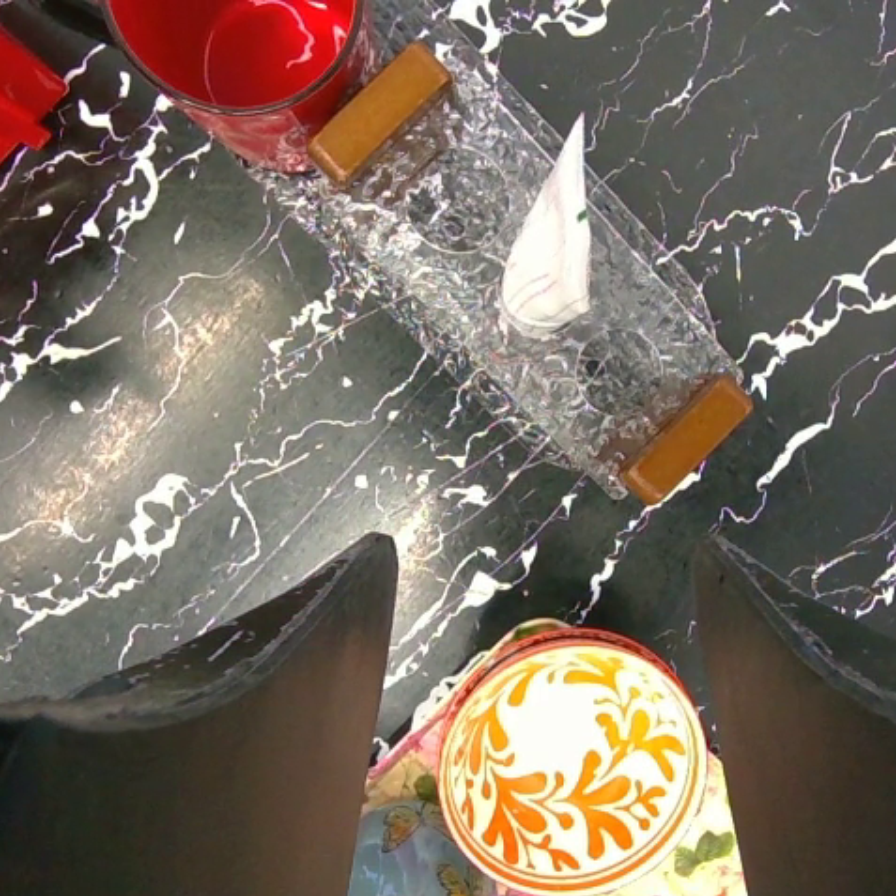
### What's the physical length of the brown handle block located at column 417, row 79, in mm? Return JSON.
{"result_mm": 59}

### open gripper how much for the brown handle block located at column 417, row 79, in mm? Return JSON.
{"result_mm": 20}

### Which is the far one, the brown handle block located at column 417, row 79 or the red cup located at column 258, row 70? Return JSON.
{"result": "red cup"}

